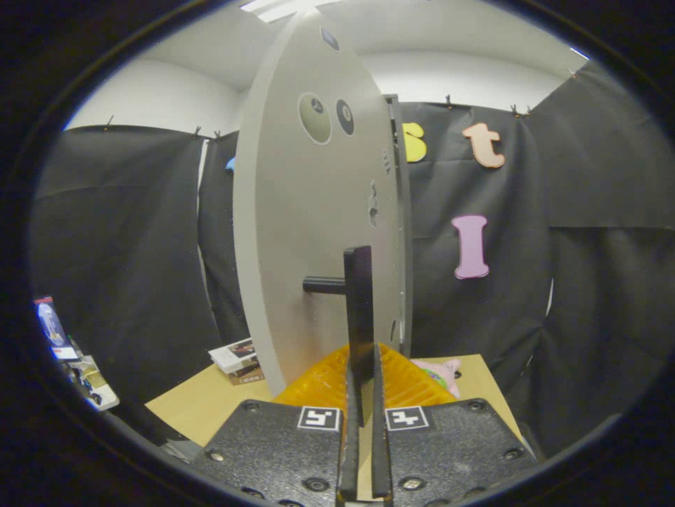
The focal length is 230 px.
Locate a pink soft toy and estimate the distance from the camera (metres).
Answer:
[440,372], 0.215 metres

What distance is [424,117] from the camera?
0.332 metres

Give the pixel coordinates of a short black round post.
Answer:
[323,285]

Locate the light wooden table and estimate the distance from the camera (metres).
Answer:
(202,405), 0.182 metres

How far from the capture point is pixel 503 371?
31.3 cm

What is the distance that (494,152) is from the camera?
0.982 ft

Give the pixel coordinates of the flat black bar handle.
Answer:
(358, 310)

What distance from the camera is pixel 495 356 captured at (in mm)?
325

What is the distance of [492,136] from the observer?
293 mm

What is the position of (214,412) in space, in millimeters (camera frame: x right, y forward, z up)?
(-151, 174, -207)

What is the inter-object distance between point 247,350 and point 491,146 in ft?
1.796

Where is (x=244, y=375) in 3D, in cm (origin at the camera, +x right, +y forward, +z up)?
(-12.9, 24.8, -18.2)

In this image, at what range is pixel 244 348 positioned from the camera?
0.286 m

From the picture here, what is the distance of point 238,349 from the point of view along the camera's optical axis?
282 millimetres

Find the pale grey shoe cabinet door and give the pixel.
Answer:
[314, 232]

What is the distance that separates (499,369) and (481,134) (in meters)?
0.520

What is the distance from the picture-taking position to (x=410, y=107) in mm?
336
